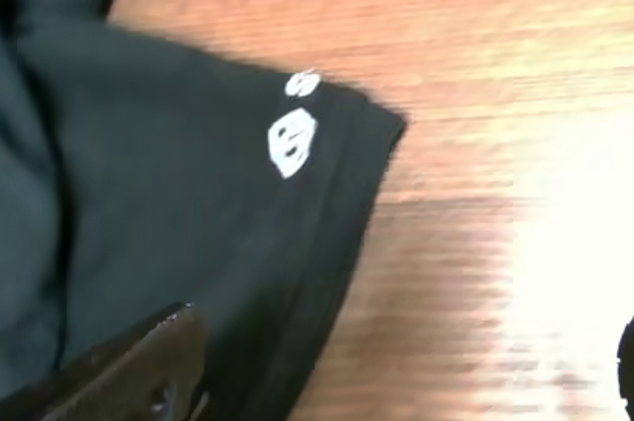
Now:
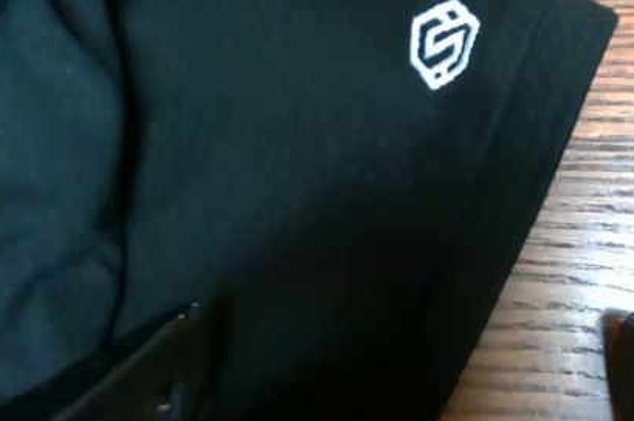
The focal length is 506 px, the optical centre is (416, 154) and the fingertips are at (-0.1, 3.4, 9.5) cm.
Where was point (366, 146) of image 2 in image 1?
[241, 220]
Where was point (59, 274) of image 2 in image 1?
[13, 335]
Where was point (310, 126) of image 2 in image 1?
[199, 211]
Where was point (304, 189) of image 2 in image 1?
[196, 256]
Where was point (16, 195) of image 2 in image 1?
out of view
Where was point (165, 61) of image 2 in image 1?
[90, 166]
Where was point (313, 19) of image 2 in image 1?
[201, 133]
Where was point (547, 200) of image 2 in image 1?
[369, 249]
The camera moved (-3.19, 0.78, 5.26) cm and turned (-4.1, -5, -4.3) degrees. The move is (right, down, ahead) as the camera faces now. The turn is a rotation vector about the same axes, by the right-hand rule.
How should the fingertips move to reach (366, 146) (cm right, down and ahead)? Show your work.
Match in image 1: (241, 220)
Lens distortion: small
With the camera's turn undone = (241, 220) rotated by (4.1, 5, 4.3) degrees = (287, 171)
Shift in x = 287 - 366 = -79 px
Pixels from centre = 287 - 416 = -129 px
Depth = (focal length * move right - pixels from centre * move ahead) / shift = (506 * (-3.19) - (-129) * 5.26) / (-79) = (-1614.14 - (-678.54)) / (-79) = -935.6 / (-79) = 11.8 cm
Right of the camera = (x - centre x) * depth / focal length = (366 - 416) * 11.8 / 506 = -1.2 cm
Down from the camera = (y - centre y) * depth / focal length = (146 - 154) * 11.8 / 506 = -0.2 cm
Offset = (right, down, depth) - fingertips = (-1.2, -0.2, 11.8) - (-0.1, 3.4, 9.5) = (-1.1, -3.6, 2.3) cm
Between the fingers? no
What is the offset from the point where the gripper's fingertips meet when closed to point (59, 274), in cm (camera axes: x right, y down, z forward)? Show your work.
Match in image 1: (13, 335)
Lens distortion: small, but the point shifts too little to triangulate reliably
Depth by eye: about 10.4 cm
Right of the camera = (x - centre x) * depth / focal length = (59 - 416) * 10.4 / 506 = -7.3 cm
Down from the camera = (y - centre y) * depth / focal length = (274 - 154) * 10.4 / 506 = 2.5 cm
Offset = (right, down, depth) - fingertips = (-7.3, 2.5, 10.4) - (-0.1, 3.4, 9.5) = (-7.2, -0.9, 0.9) cm
Between the fingers? no
